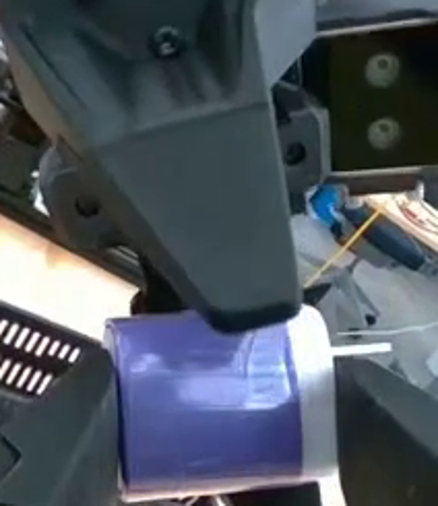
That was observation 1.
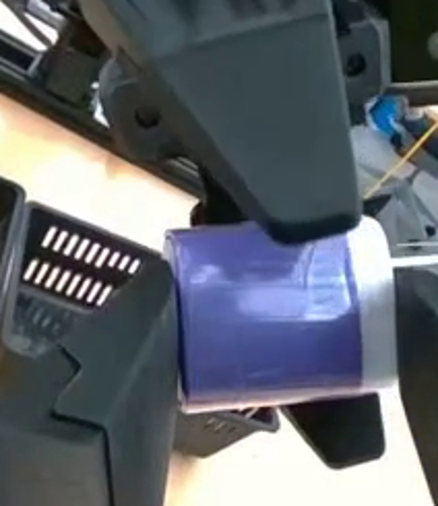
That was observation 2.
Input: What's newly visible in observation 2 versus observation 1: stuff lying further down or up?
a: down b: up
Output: a: down
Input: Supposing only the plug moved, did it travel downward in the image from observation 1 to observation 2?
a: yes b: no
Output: b: no
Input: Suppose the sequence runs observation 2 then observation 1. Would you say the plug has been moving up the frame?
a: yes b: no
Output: b: no
